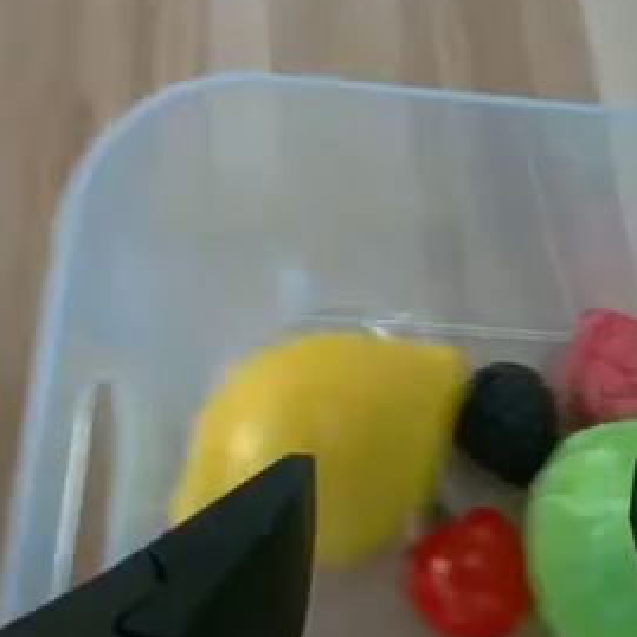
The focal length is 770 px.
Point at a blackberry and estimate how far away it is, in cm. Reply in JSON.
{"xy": [505, 422], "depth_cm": 15.8}
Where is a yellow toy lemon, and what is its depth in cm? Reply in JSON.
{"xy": [337, 394], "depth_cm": 13.0}
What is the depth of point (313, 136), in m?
0.190
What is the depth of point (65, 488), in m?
0.163
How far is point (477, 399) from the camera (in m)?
0.159
